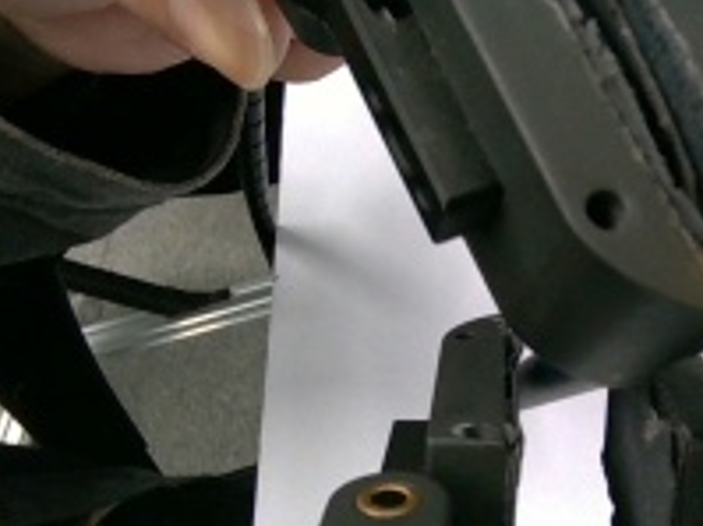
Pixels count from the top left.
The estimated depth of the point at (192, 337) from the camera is 135.2 cm.
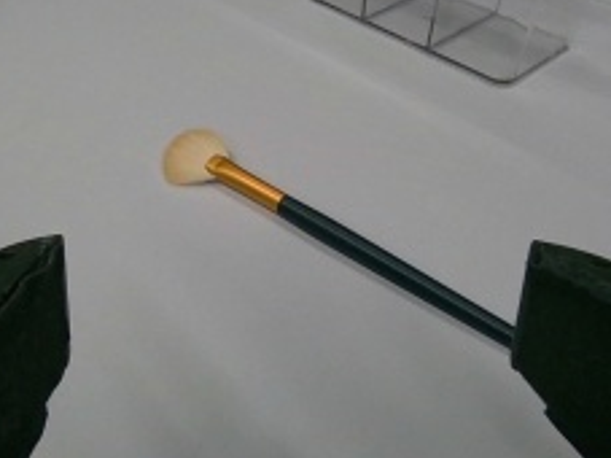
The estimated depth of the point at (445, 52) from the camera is 28.5 cm.
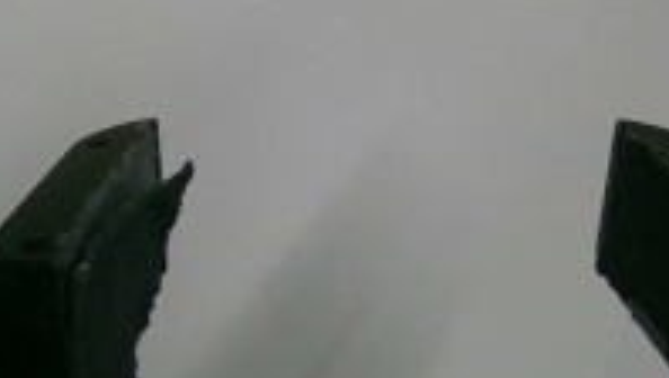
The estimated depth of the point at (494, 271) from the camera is 20.1 cm.
